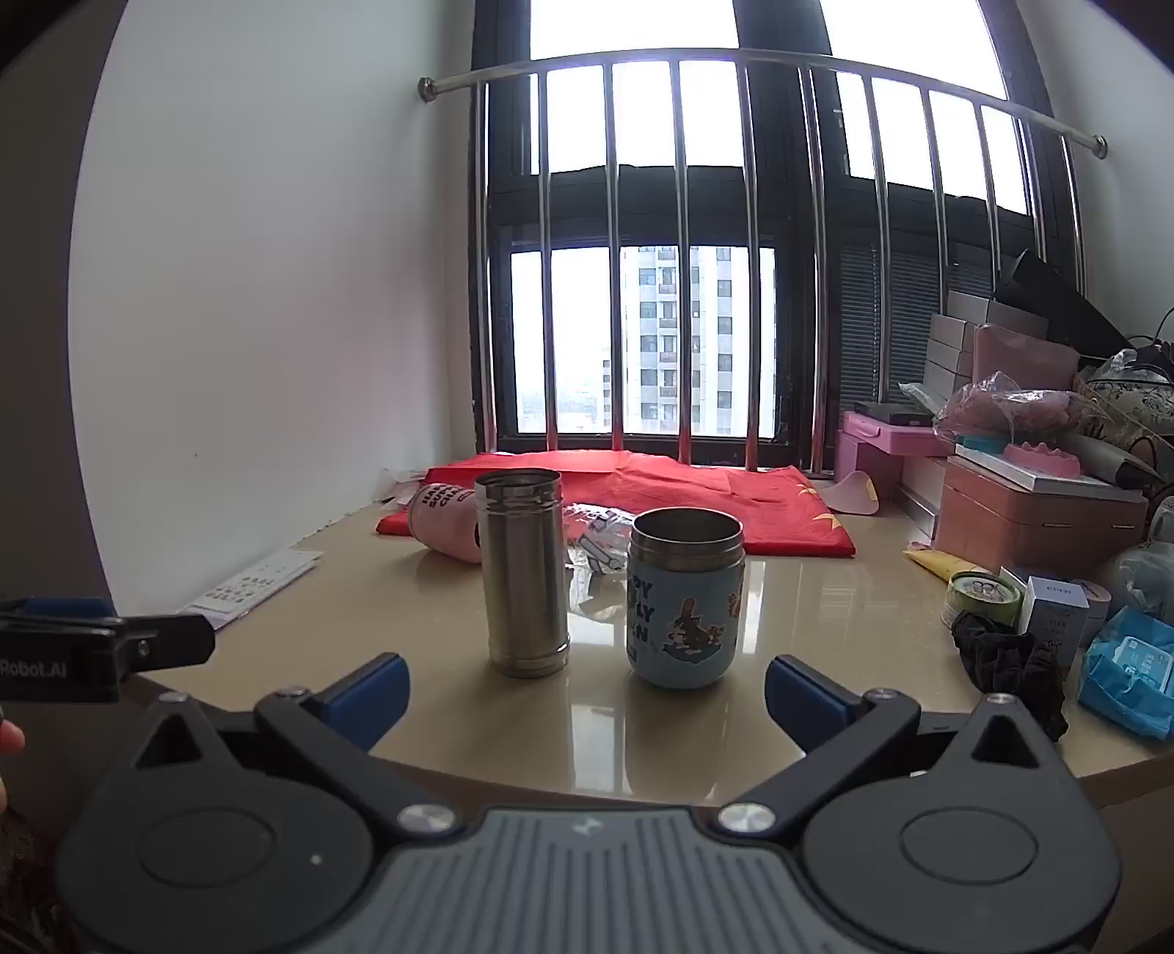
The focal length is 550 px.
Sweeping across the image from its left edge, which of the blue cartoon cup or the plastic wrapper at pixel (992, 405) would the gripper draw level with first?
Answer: The blue cartoon cup.
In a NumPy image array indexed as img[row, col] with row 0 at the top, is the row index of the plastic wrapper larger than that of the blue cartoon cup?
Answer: No.
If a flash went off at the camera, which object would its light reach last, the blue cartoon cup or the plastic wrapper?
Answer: The plastic wrapper.
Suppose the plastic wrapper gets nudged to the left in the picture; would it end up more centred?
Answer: Yes.
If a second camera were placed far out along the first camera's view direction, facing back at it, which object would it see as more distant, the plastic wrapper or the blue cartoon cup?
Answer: The blue cartoon cup.
